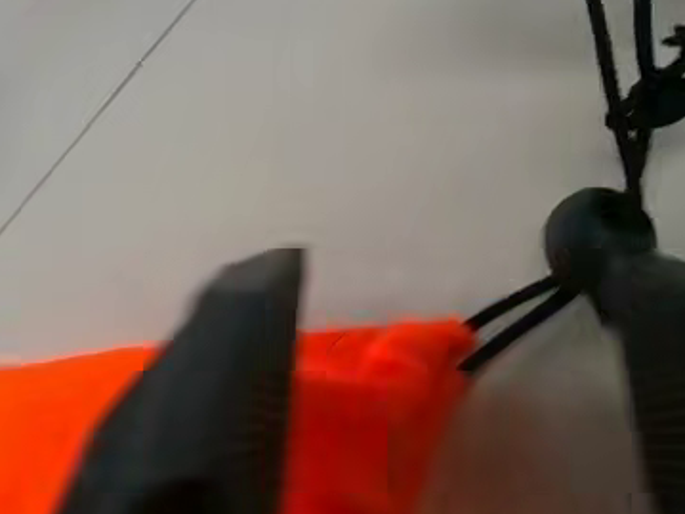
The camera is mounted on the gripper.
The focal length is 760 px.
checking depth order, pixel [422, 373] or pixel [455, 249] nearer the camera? pixel [422, 373]
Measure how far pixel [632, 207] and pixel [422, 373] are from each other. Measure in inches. 1.7
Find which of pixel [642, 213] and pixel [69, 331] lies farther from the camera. pixel [69, 331]
